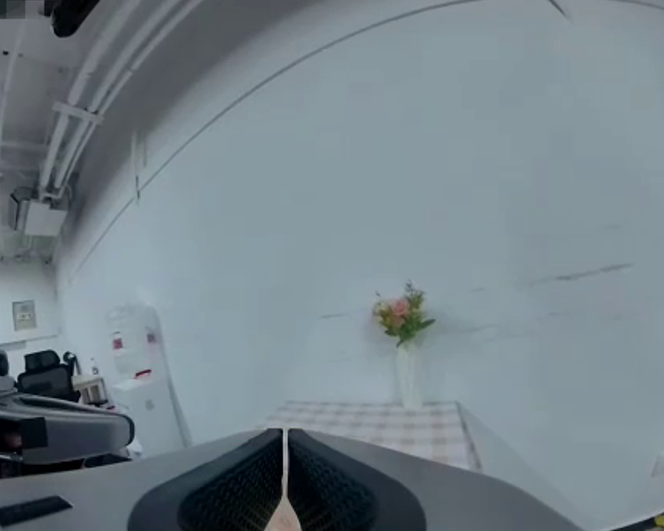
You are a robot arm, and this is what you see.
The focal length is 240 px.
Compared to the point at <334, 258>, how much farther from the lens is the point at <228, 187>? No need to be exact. about 9 inches
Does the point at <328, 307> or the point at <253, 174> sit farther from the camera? the point at <253, 174>
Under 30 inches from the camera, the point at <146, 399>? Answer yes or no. no
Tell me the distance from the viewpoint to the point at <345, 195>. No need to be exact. about 33 inches
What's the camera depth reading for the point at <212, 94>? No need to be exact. about 46 inches
